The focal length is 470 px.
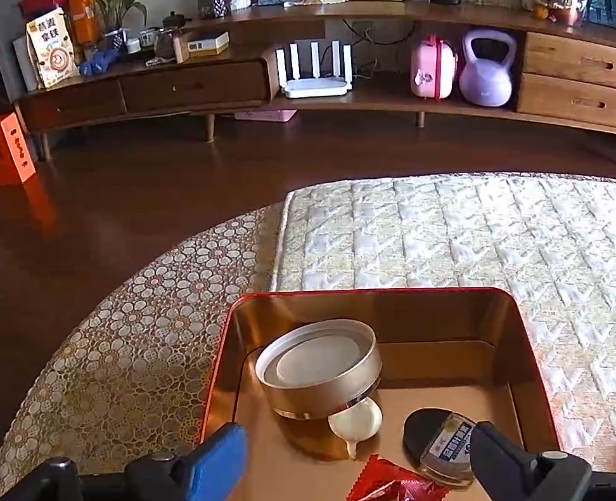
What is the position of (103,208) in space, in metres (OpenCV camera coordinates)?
(-0.692, -0.156, 1.504)

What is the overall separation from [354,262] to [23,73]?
1.96m

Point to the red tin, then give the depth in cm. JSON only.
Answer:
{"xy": [383, 295], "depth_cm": 29.1}

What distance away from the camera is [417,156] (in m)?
1.53

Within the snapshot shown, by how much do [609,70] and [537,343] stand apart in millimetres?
1388

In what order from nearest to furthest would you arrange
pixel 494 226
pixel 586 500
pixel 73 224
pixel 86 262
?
1. pixel 586 500
2. pixel 494 226
3. pixel 86 262
4. pixel 73 224

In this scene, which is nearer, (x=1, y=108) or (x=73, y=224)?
(x=73, y=224)

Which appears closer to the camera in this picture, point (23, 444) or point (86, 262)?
point (23, 444)

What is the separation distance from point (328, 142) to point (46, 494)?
1647 millimetres

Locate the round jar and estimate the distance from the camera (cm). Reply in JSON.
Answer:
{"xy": [320, 368], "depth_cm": 26.2}

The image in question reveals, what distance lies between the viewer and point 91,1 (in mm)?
1682

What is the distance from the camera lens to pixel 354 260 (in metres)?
0.40

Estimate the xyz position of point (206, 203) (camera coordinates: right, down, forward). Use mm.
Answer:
(-313, -147, 1440)

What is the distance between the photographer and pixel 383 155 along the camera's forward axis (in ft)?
5.11

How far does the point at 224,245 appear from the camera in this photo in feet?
1.48

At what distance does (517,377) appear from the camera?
0.26 metres

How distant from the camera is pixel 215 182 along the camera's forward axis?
152.8 cm

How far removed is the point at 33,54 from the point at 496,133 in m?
1.85

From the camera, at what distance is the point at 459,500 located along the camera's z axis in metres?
0.23
